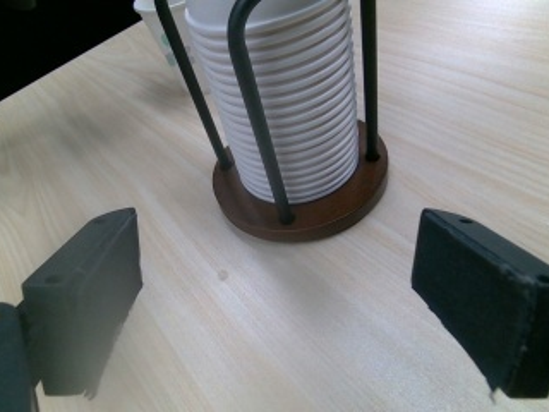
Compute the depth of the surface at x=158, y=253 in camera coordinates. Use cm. 22.1 centimeters.
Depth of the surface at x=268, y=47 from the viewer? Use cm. 14.4 centimeters.
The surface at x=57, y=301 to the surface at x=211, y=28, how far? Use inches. 4.7 inches.
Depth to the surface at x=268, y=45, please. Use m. 0.144 meters.
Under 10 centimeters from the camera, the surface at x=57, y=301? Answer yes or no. Yes.
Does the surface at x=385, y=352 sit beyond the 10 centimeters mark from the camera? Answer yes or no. Yes.
